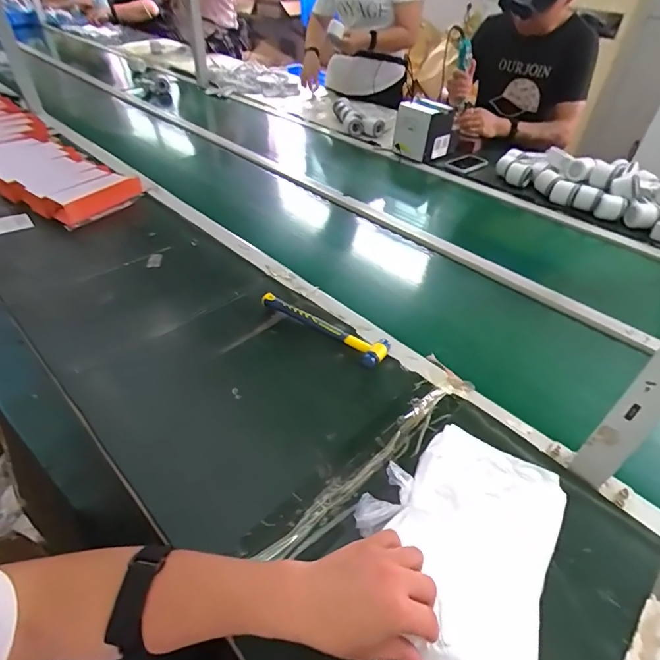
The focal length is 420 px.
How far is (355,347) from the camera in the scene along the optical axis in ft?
2.248

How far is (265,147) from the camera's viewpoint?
247.4 cm

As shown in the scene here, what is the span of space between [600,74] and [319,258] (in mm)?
1816

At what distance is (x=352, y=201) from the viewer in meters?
1.102

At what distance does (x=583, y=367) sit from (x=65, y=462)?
1455 mm

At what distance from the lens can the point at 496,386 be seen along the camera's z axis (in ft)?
2.956

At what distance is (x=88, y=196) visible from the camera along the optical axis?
0.966m

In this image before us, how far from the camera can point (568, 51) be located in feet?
4.384

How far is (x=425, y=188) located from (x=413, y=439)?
1.072 metres

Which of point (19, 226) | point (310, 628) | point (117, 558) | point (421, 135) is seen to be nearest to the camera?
point (310, 628)

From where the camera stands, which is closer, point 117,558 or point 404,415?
point 117,558

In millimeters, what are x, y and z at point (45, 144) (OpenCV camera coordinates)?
(-797, -519, 1177)

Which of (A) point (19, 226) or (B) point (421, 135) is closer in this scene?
(A) point (19, 226)

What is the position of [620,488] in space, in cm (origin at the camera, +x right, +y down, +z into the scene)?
(36.2, 19.8, 52.5)

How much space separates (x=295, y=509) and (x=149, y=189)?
90.5 centimetres

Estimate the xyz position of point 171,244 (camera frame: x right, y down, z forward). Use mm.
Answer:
(-344, -185, 913)

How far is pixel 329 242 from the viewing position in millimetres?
1814

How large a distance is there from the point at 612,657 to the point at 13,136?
1755mm

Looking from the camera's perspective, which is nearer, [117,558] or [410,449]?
[117,558]

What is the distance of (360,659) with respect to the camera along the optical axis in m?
0.328

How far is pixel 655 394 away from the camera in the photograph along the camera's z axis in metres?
0.418

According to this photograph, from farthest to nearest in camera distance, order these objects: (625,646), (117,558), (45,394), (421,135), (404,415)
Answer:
(45,394) > (421,135) > (404,415) > (625,646) > (117,558)

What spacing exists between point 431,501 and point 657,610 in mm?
249
